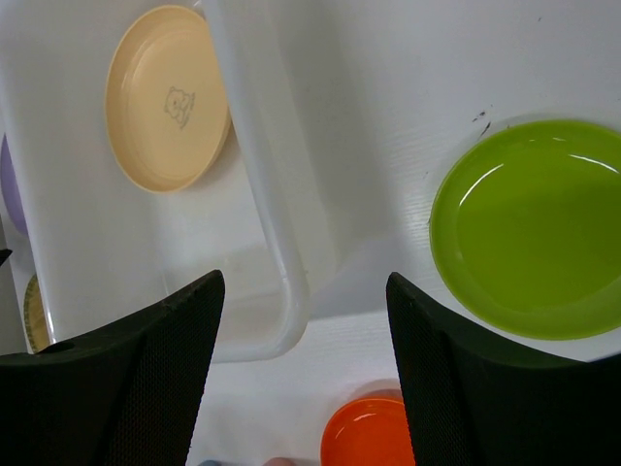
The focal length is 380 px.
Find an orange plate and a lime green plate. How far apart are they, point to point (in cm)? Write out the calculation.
Orange plate: pixel (367, 432), depth ≈ 34.8 cm
Lime green plate: pixel (525, 233), depth ≈ 27.5 cm
Offset in the image plane ≈ 21.2 cm
Depth offset = 34.8 − 27.5 = 7.3 cm
Distance = √(offset in the image plane² + depth offset²) = √(21.2² + 7.3²) = 22.4 cm
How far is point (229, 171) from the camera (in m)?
0.410
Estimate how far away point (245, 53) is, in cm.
25.7
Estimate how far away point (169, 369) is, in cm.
9.5
